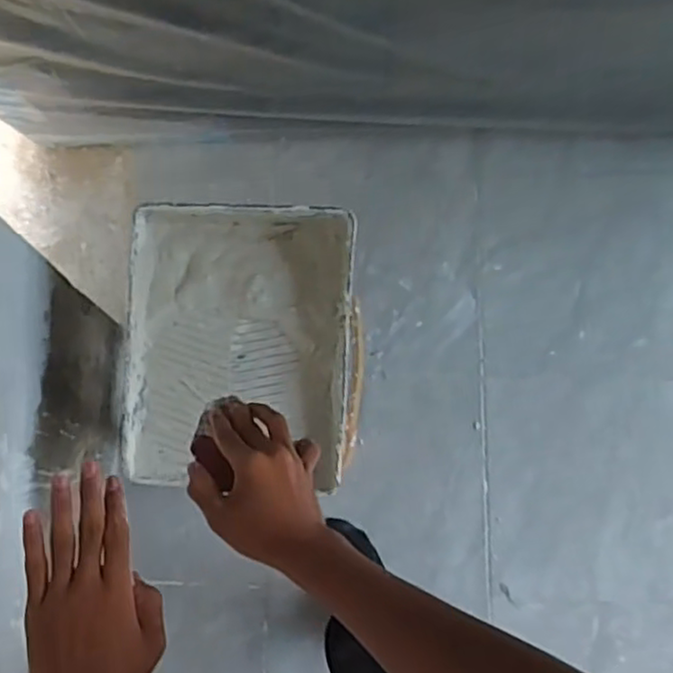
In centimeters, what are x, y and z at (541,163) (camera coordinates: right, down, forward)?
(36.1, -31.5, 138.9)

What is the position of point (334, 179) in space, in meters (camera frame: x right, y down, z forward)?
(-0.020, -0.302, 1.382)

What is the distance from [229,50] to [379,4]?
0.227 meters

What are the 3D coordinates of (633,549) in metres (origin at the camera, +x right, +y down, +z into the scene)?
(0.498, 0.377, 1.282)

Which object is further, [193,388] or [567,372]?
[567,372]

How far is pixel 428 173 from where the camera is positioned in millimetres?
1377

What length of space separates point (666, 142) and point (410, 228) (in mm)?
466

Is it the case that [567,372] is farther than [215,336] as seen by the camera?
Yes

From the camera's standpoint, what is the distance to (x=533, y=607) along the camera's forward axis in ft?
4.130

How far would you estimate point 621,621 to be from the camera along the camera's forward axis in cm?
126.8

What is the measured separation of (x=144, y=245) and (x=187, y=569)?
2.137 ft

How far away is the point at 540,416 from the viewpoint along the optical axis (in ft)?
4.324

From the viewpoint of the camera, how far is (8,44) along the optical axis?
0.901 meters

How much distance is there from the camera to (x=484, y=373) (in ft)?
4.343

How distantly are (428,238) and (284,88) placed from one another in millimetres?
411

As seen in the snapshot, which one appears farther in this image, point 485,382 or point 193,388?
point 485,382

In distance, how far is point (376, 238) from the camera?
135.4cm

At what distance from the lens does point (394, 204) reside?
137.0 cm

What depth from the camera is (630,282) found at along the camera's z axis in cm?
135.6

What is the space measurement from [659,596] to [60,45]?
4.267 ft

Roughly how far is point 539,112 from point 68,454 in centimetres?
93.1
